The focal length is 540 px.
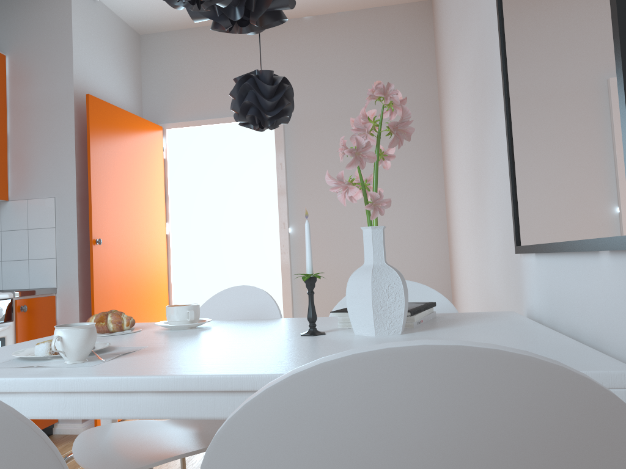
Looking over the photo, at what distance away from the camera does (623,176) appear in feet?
2.56

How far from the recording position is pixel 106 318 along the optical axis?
1459mm

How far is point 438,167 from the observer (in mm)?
3786

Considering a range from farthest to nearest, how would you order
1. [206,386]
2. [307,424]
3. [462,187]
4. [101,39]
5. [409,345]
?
[101,39] > [462,187] > [206,386] > [307,424] > [409,345]

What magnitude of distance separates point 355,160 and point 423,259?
273cm

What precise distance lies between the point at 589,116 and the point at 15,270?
3.31m

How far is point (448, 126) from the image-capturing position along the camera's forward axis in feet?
10.7

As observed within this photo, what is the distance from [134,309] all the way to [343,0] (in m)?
2.57

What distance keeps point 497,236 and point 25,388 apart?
59.4 inches

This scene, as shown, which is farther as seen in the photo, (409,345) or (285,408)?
(285,408)

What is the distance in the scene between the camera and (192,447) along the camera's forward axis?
4.71 ft

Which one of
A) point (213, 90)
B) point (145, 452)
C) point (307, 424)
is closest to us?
point (307, 424)

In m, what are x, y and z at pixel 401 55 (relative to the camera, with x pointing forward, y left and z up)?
(3.87, -0.75, 1.24)

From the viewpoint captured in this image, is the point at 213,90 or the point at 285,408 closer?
the point at 285,408

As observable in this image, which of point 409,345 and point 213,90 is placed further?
point 213,90

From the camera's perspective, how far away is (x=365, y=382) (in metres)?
0.44

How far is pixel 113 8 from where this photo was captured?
12.5 ft

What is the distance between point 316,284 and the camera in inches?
154

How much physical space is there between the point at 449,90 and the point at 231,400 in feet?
8.69

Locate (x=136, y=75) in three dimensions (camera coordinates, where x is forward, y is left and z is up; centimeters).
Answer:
(416, 123, 118)

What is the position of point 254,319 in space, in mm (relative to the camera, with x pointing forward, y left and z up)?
(1661, 129, -280)

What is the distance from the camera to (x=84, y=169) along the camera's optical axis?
3.39 metres

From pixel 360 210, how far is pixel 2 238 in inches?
92.1
